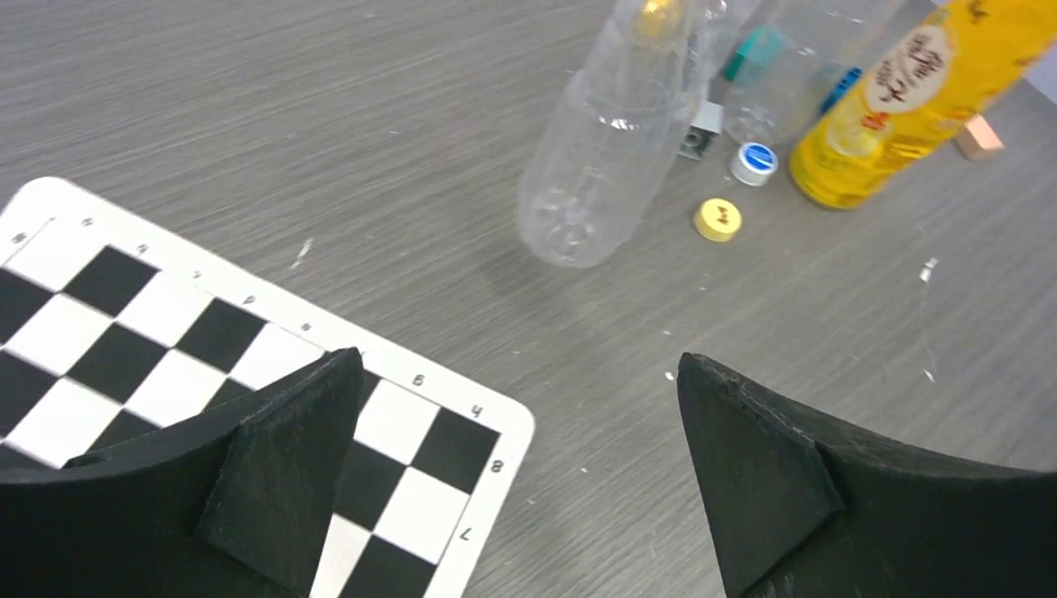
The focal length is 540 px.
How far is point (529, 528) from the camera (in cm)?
28.3
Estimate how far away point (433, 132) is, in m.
0.390
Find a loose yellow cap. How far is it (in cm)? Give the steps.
Location: (718, 221)
Endpoints: (700, 208), (736, 232)
Apparent size = √((736 - 700)² + (232 - 208)²) = 43 px
Physical size ≈ 3.0 cm
Depth = focal length · physical size / apparent size = 540 · 3.0 / 43 = 37.7 cm
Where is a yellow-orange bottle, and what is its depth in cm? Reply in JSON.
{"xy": [898, 101], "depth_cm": 32.7}
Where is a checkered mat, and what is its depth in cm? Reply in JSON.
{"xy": [126, 324], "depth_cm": 29.7}
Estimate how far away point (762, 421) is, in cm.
9.8
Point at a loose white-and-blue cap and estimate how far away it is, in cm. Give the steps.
Location: (754, 163)
Endpoints: (743, 183), (765, 146)
Apparent size = √((765 - 743)² + (183 - 146)²) = 43 px
Physical size ≈ 3.4 cm
Depth = focal length · physical size / apparent size = 540 · 3.4 / 43 = 42.7 cm
